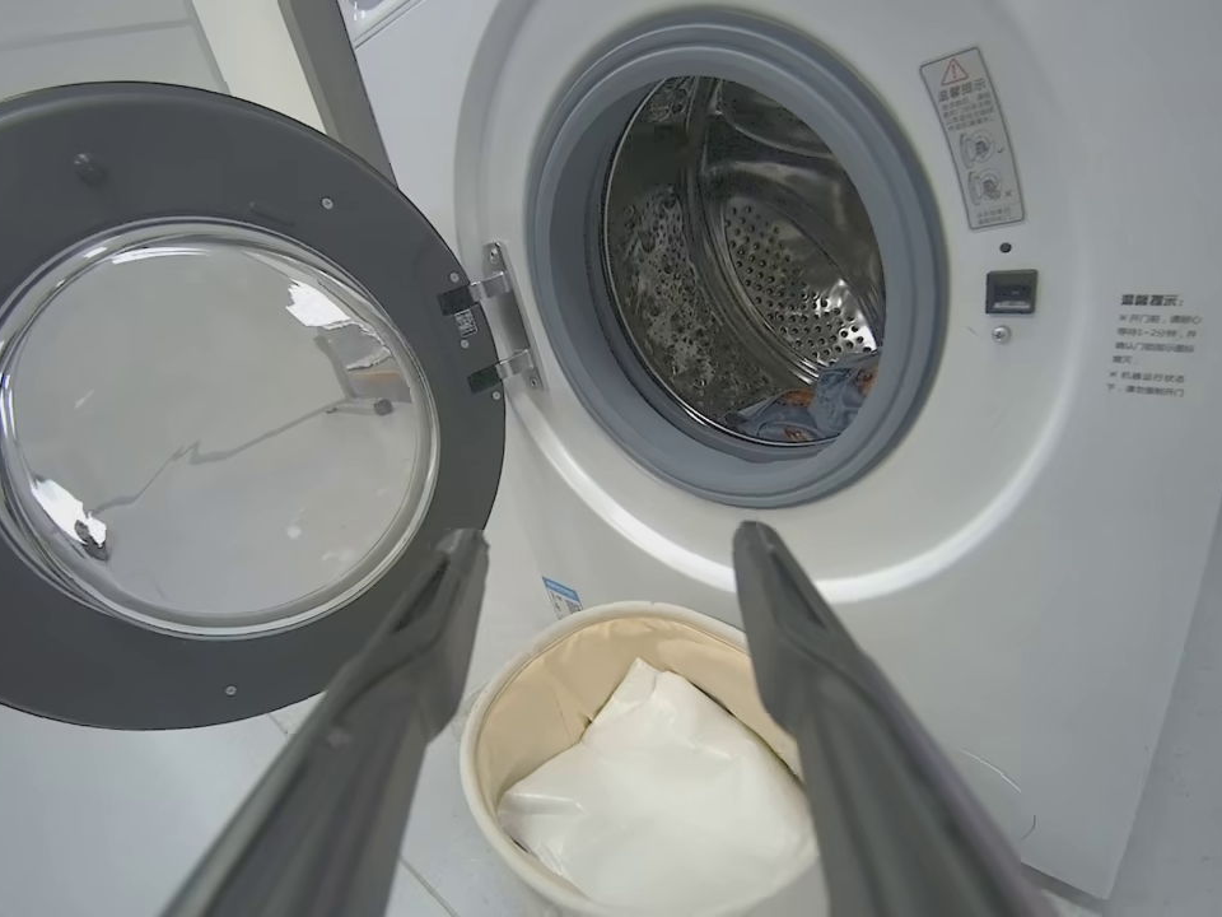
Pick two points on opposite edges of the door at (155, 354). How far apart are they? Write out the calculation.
True size: about 44.4 cm
Opposite edges: (155, 84), (155, 730)
Apparent size = 730 - 84 = 646 px
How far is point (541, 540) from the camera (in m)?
0.76
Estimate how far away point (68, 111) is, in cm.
36.3
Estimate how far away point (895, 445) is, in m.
0.41
